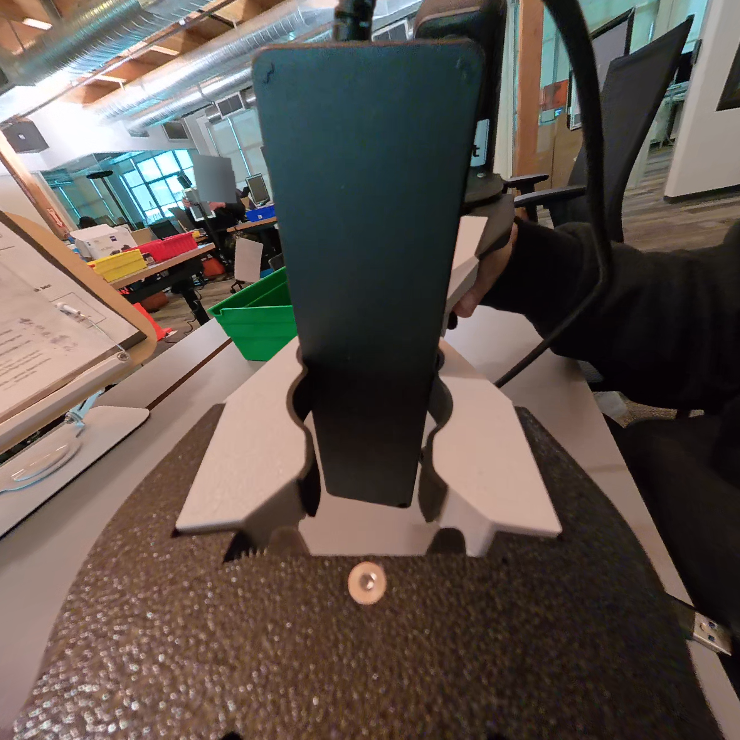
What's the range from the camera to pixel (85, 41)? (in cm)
313 cm
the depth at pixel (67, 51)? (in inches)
126 in
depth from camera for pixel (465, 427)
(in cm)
9 cm
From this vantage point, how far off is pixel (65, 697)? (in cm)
4 cm
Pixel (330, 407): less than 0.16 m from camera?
Yep
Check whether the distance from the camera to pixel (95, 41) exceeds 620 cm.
Nope
